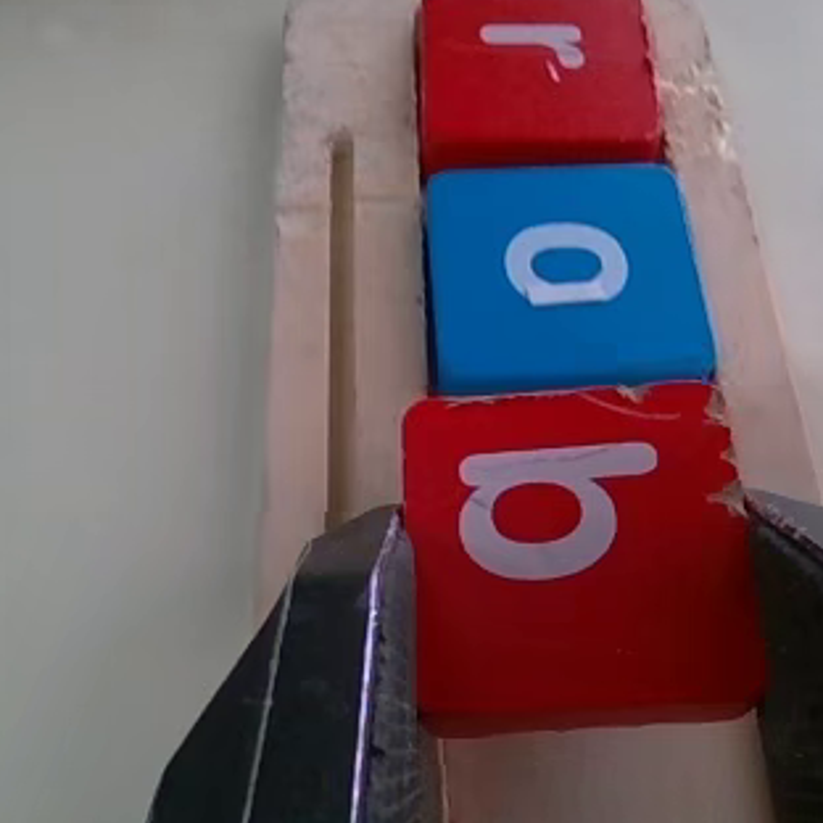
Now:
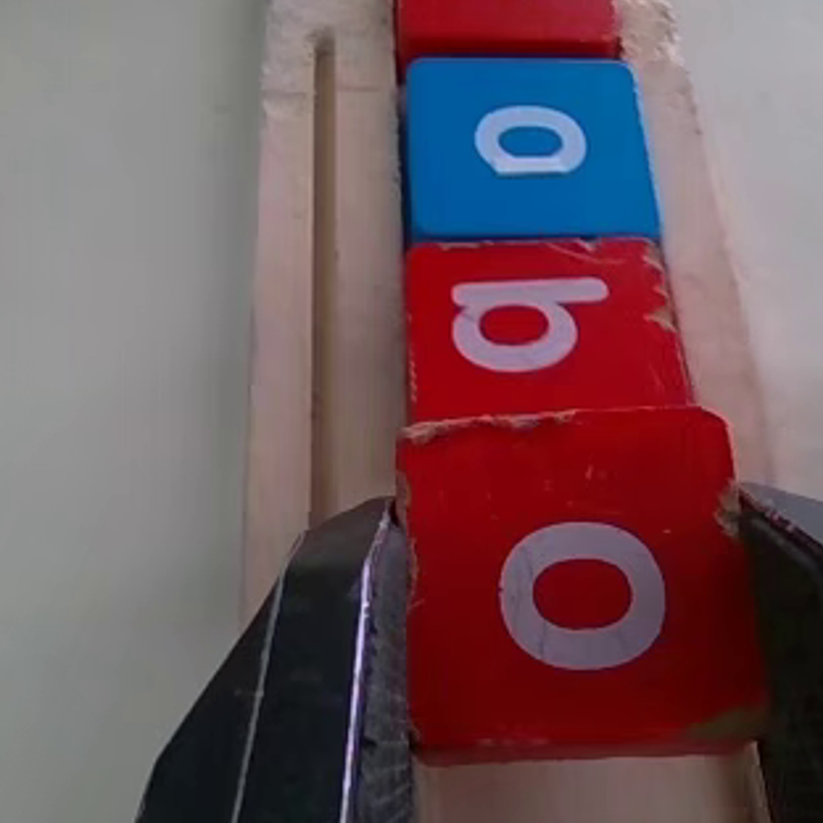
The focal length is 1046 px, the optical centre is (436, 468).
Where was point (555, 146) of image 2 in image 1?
[594, 269]
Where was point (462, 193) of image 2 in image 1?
[492, 330]
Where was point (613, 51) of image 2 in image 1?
[656, 151]
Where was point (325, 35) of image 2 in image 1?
[343, 138]
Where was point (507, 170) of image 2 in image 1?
[541, 299]
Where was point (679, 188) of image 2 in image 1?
[732, 308]
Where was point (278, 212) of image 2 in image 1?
[292, 346]
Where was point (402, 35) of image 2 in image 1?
[425, 138]
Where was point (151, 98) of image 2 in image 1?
[157, 212]
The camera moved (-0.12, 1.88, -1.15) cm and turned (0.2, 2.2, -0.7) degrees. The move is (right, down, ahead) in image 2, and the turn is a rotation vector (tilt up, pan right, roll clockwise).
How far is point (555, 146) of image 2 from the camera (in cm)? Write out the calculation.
In image 1: (594, 269)
Lens distortion: small
Corrected for the turn = (594, 269) rotated by (-0.2, -2.2, 0.7) degrees = (555, 275)
Disparity in y = 275 - 146 = 129 px
Pixels from centre = 275 - 468 = -193 px
Depth = (focal length × move down - pixels from centre × move ahead) / disparity = (1046 × 1.88 - (-193) × (-1.15)) / 129 = (1966.48 - 221.95) / 129 = 1744.53 / 129 = 13.5 cm
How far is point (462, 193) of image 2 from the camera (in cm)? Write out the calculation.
In image 1: (492, 330)
Lens distortion: small
Corrected for the turn = (492, 330) rotated by (-0.2, -2.2, 0.7) degrees = (453, 334)
Disparity in y = 334 - 193 = 141 px
Pixels from centre = 334 - 468 = -134 px
Depth = (focal length × move down - pixels from centre × move ahead) / disparity = (1046 × 1.88 - (-134) × (-1.15)) / 141 = (1966.48 - 154.1) / 141 = 1812.38 / 141 = 12.9 cm
